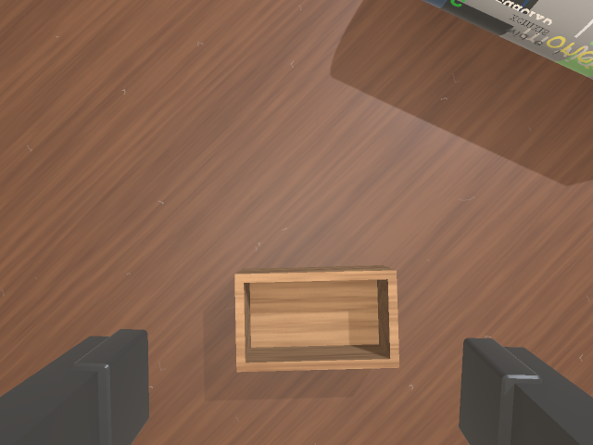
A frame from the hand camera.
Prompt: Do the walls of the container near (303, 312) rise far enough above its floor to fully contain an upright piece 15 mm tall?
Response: yes

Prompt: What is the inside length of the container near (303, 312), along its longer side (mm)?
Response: 63 mm

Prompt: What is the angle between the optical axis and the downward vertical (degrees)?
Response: 2°

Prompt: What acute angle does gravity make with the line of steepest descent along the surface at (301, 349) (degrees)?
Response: 1°

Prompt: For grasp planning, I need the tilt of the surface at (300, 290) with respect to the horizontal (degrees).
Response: 0°

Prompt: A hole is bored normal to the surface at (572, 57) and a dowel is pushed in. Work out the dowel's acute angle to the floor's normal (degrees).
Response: 83°

